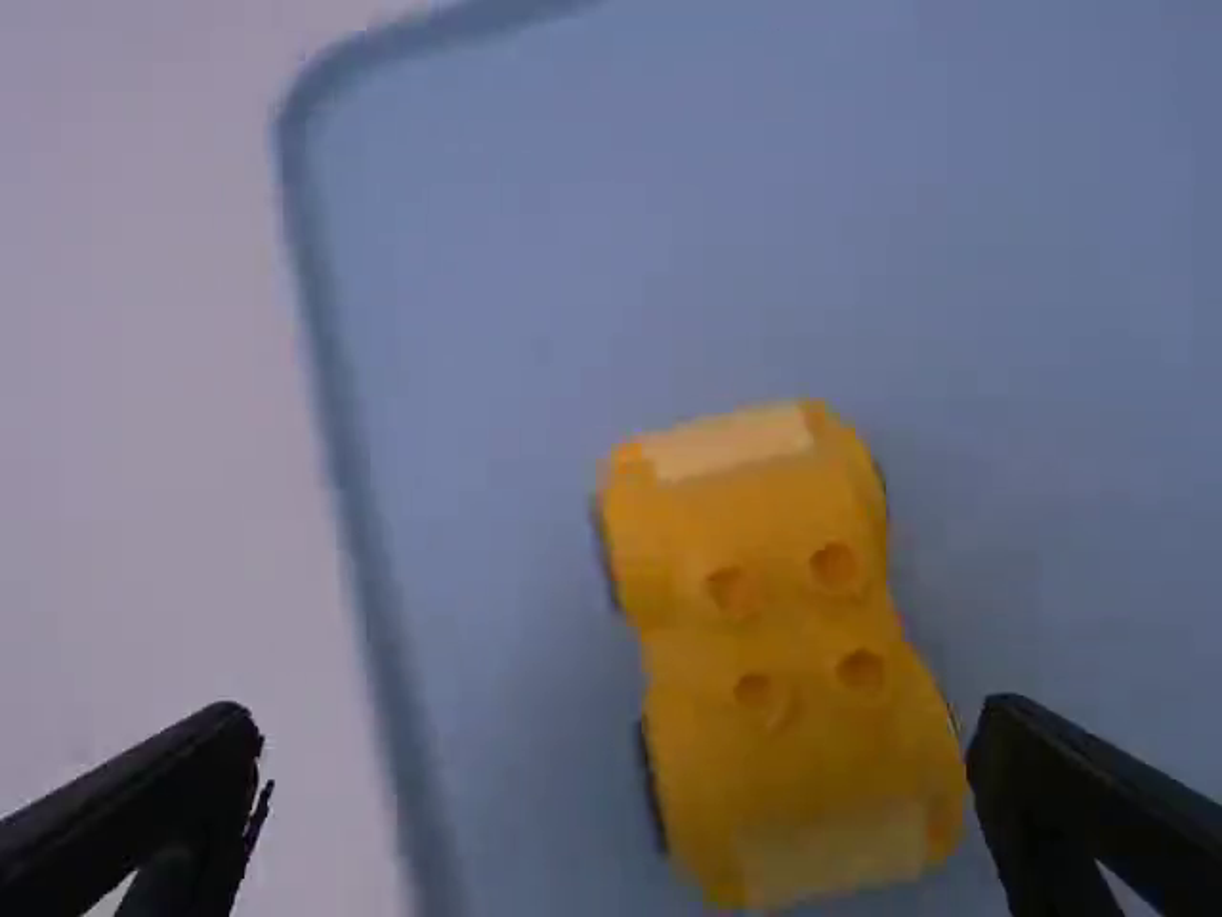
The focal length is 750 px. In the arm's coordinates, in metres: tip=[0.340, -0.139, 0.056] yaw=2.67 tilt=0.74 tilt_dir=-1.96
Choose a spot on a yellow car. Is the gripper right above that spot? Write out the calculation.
Yellow car: pixel (783, 652)
Where the gripper would land: (647, 716)
Offset right in the image ≈ 0.025 m
Offset up in the image ≈ 0.013 m
Image right, in the arm's axes = (cos(yaw), sin(yaw)) = (cos(2.67), sin(2.67)) = (-0.891, 0.454)
Image up, in the arm's axes = (-sin(yaw), cos(yaw)) = (-0.454, -0.891)
Move = offset right × image right + offset up × image up = 0.025 × (-0.891, 0.454) + 0.013 × (-0.454, -0.891) = (-0.028, 0.000) m
New position = tip + move = (0.340, -0.139) + (-0.028, 0.000) = (0.312, -0.139) m
Distance to move = √((-0.028)² + 0.000²) = 0.028 m
Lined up (within 0.02 m)? 0.028 ≥ 0.02, so no
